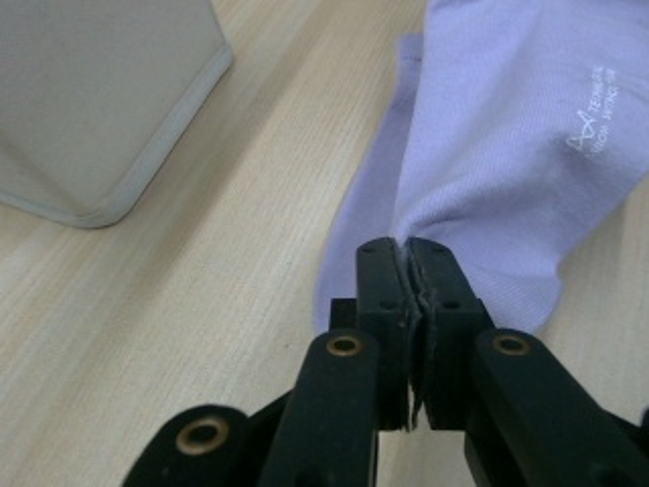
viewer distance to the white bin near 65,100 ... 14 cm
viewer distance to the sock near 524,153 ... 10 cm
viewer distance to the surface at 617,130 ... 10 cm
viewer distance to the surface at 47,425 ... 14 cm
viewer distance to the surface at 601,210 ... 11 cm
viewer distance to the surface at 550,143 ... 10 cm
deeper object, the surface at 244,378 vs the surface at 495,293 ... The surface at 244,378
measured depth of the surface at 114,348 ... 15 cm
